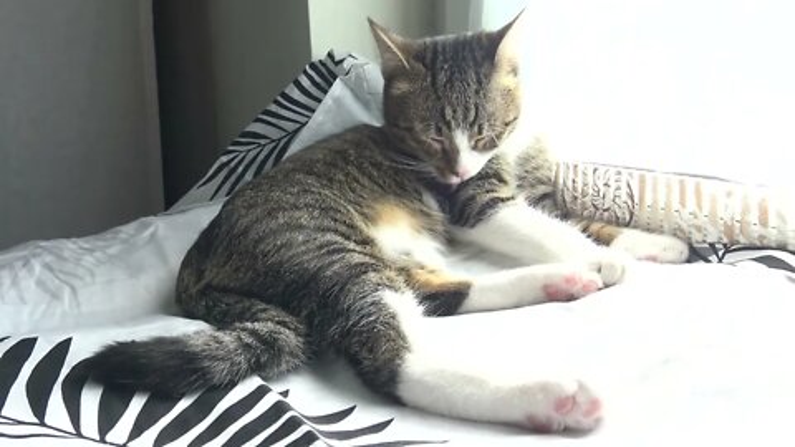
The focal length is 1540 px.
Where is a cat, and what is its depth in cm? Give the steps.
Pixel: (391, 249)
Edge pixels: (93, 373), (674, 239)
Span in pixels = √((674 − 93)² + (373 − 239)²) = 596 px
Real span ≈ 44.0 cm
Distance = focal length × real span ÷ span in pixels = 1540 × 44.0 ÷ 596 = 113.7 cm
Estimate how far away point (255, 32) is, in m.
1.770
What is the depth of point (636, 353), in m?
1.003
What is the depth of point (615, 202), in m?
1.249
